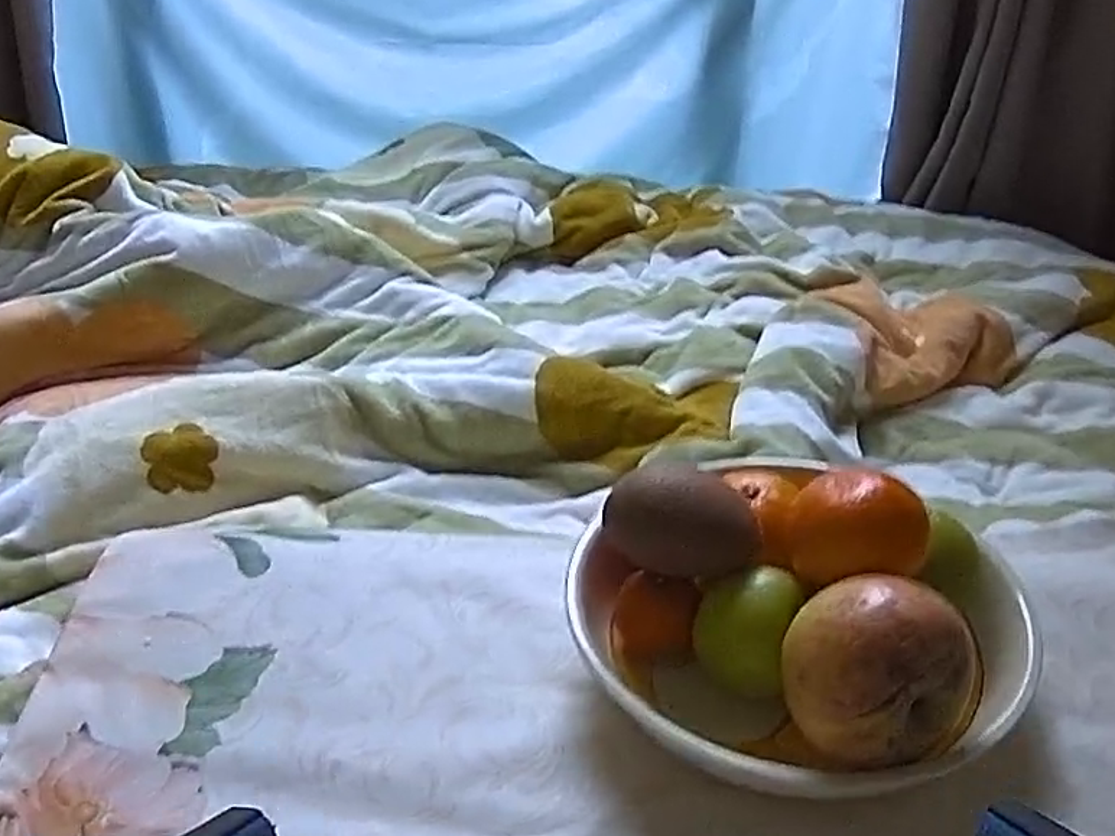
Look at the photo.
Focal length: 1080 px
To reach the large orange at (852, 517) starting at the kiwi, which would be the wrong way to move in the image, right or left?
Left.
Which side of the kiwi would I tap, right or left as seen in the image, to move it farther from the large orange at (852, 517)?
Right.
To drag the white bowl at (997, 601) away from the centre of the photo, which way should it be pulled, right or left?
Right.
